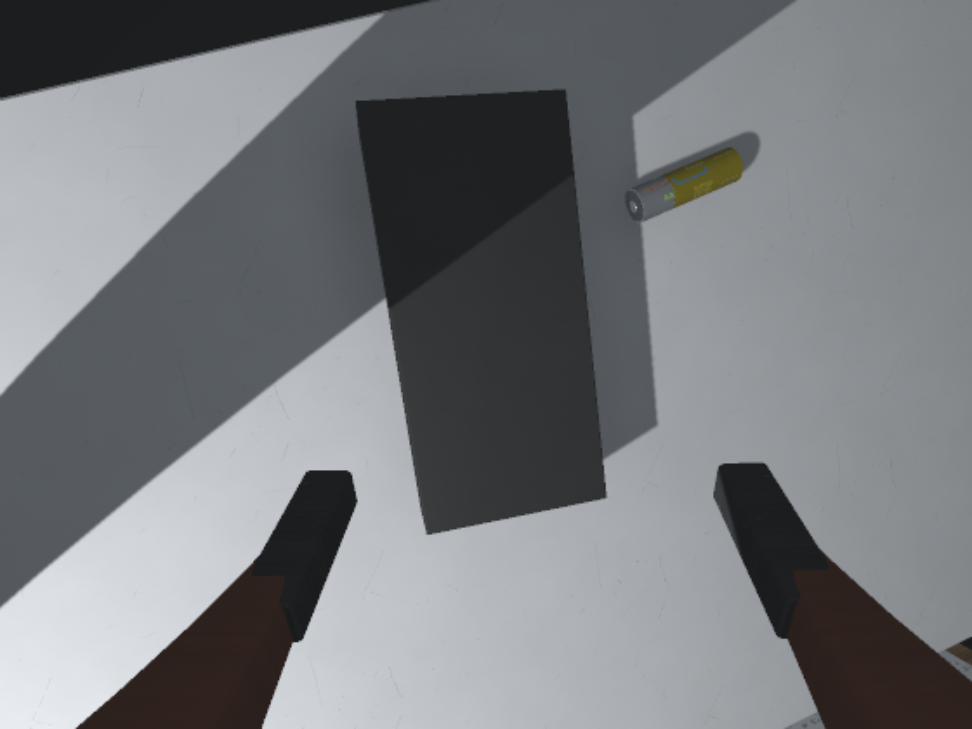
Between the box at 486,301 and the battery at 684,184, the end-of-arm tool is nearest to the box.
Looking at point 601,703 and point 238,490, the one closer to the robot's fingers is point 238,490.
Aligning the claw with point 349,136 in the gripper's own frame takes ten centimetres to the left and four centimetres up.
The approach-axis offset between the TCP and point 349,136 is twenty-six centimetres.
